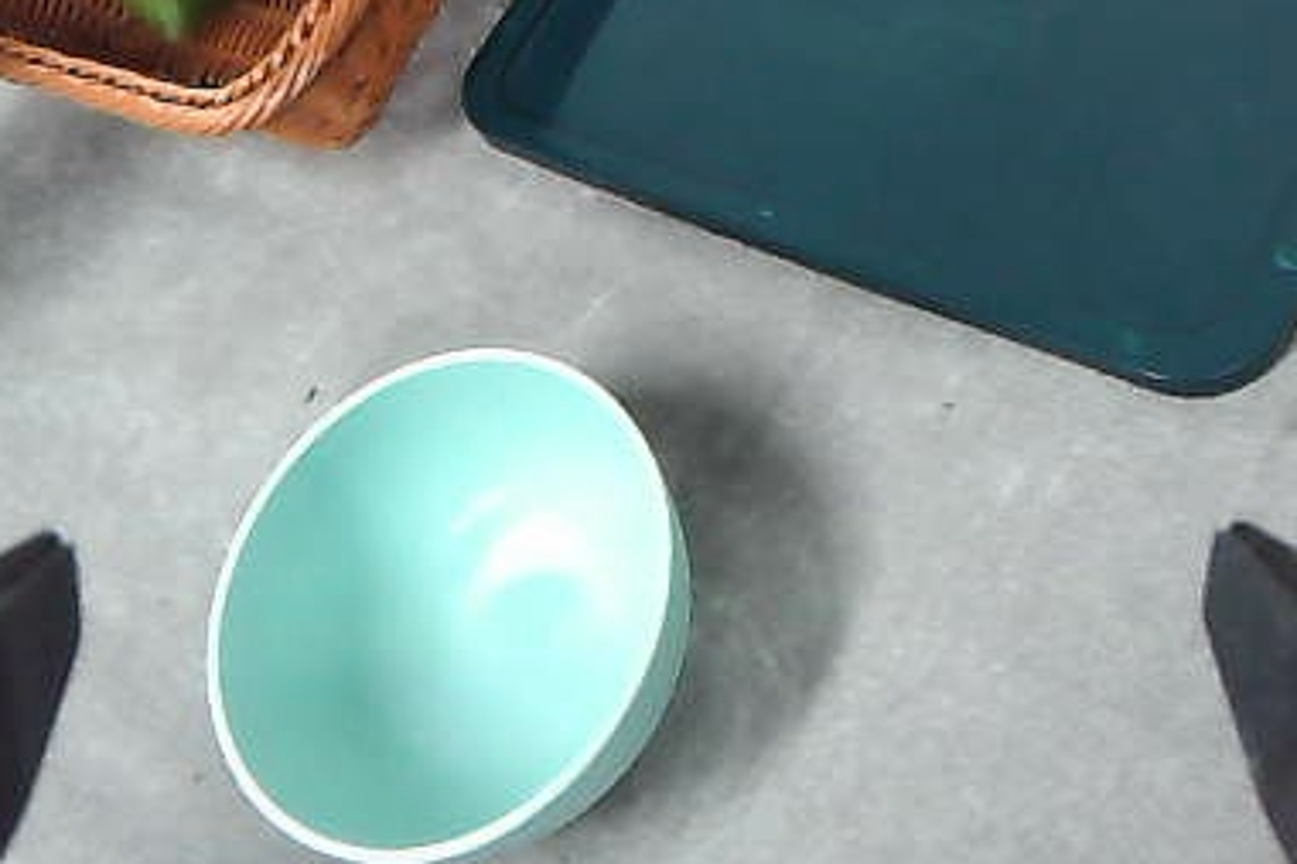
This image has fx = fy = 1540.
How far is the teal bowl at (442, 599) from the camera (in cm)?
38.0
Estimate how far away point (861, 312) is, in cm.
41.2
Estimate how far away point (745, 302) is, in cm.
42.8
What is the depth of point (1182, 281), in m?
0.377
